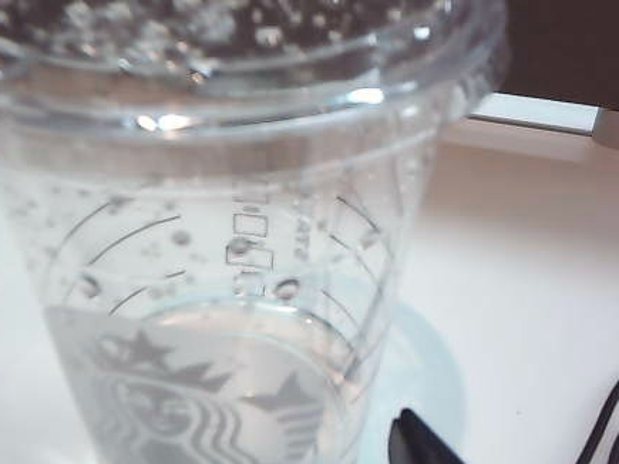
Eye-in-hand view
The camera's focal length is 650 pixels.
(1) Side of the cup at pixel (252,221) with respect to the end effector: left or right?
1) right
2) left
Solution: 1
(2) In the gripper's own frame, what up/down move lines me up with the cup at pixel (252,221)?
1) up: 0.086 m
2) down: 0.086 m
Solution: 2
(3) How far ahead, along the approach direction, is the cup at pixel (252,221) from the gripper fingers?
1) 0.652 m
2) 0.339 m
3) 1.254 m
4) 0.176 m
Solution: 4
